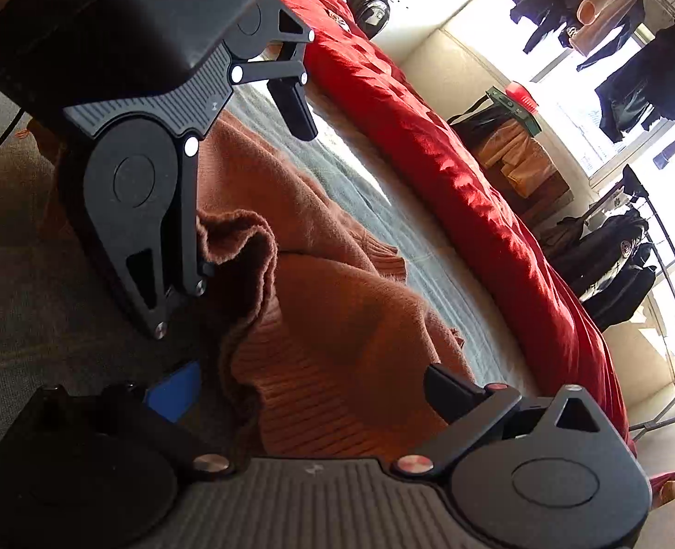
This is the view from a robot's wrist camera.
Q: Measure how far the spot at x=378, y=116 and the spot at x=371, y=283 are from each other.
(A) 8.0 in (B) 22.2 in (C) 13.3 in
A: (B) 22.2 in
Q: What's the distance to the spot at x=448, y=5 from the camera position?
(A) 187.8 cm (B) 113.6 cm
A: (A) 187.8 cm
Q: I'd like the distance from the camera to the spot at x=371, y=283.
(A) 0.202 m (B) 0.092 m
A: (A) 0.202 m
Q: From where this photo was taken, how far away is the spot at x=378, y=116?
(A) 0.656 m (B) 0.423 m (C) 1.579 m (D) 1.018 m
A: (A) 0.656 m
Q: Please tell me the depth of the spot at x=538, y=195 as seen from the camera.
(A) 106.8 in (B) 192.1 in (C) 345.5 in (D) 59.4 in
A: (D) 59.4 in
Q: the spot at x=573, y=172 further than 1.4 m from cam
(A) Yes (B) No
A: (A) Yes
